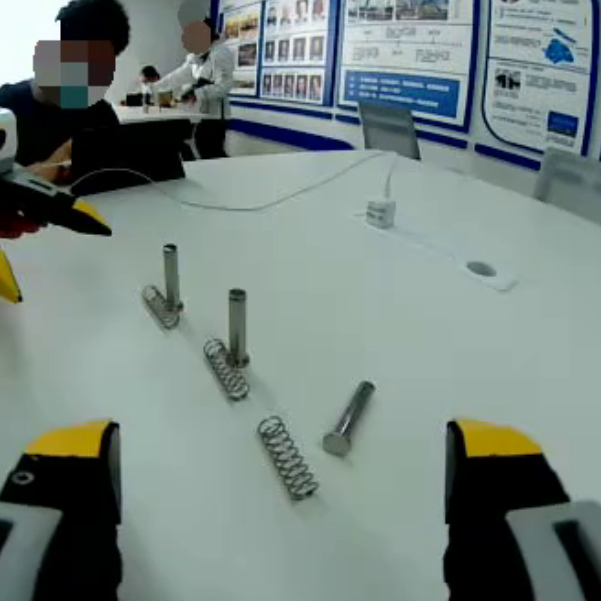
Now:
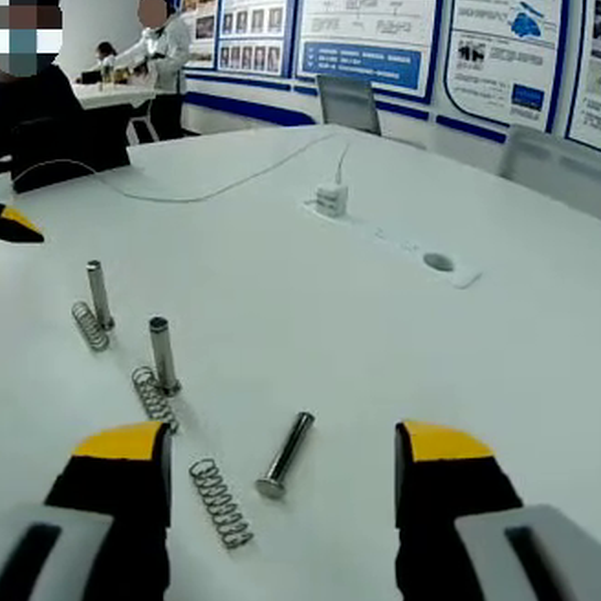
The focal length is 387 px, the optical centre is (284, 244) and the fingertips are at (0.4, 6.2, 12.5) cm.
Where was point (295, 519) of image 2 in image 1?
[358, 474]
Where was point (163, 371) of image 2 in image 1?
[236, 344]
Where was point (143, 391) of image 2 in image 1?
[214, 362]
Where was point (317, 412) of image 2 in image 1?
[375, 383]
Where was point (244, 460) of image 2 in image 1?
[309, 421]
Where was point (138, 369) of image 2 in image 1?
[209, 341]
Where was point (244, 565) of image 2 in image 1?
[310, 514]
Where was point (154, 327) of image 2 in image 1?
[234, 295]
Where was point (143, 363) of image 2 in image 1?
[215, 337]
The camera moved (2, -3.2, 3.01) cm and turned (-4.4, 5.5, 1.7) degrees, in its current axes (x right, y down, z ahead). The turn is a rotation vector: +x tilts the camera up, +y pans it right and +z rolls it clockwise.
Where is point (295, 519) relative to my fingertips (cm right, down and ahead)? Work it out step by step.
Same point in image 1: (358, 474)
Lens distortion: too large to triangulate
Depth ≈ 16.2 cm
Right of the camera ≈ 0.6 cm
Down from the camera ≈ 14.1 cm
Offset = (right, down, depth) - fingertips = (0.6, 14.1, 16.2) - (0.4, 6.2, 12.5) = (0.2, 7.9, 3.7) cm
Between the fingers? no
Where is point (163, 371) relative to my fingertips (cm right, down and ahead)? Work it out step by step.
Same point in image 1: (236, 344)
Lens distortion: too large to triangulate
Depth ≈ 22.2 cm
Right of the camera ≈ -7.4 cm
Down from the camera ≈ 7.8 cm
Offset = (right, down, depth) - fingertips = (-7.4, 7.8, 22.2) - (0.4, 6.2, 12.5) = (-7.8, 1.6, 9.7) cm
Between the fingers? no
